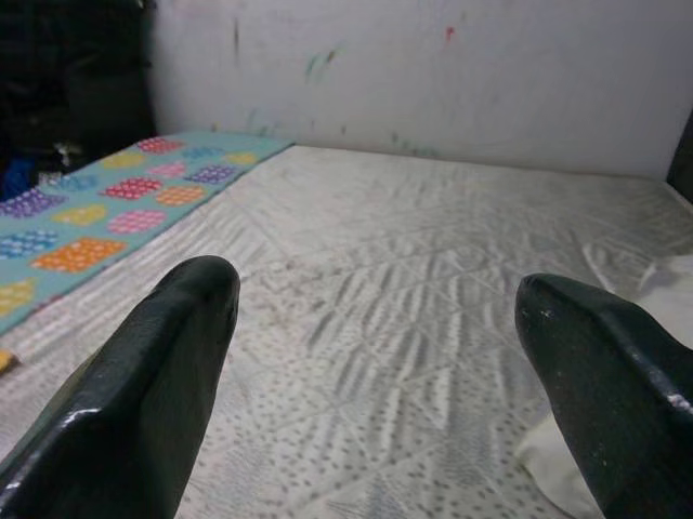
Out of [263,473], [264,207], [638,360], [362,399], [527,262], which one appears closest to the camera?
[638,360]

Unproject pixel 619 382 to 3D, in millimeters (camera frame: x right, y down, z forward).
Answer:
(41, 19, 66)

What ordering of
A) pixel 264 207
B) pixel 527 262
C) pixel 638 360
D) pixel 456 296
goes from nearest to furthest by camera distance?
pixel 638 360 < pixel 456 296 < pixel 527 262 < pixel 264 207

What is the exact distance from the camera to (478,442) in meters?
0.527

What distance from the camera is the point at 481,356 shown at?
2.171 feet

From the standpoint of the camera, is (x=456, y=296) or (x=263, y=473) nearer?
(x=263, y=473)

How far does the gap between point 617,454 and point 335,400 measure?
0.539m

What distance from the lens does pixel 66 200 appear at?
1156 millimetres

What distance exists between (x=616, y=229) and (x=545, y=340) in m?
1.162

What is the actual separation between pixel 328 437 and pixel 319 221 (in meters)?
0.617

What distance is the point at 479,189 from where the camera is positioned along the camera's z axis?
1276 millimetres

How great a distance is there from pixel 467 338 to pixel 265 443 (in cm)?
34.8

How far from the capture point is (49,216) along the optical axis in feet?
3.517

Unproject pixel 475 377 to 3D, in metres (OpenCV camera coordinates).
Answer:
(0.183, 0.169, 0.623)

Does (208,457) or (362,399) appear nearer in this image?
(208,457)

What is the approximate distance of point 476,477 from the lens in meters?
0.487

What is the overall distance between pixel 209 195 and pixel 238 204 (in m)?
0.111

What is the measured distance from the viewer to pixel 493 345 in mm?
685

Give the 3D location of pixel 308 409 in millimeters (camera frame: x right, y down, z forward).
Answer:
(-50, 194, 566)

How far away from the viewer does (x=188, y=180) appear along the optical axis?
50.68 inches

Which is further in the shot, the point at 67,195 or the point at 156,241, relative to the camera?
the point at 67,195

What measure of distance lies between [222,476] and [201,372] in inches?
18.47

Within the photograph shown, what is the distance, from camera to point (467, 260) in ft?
3.005
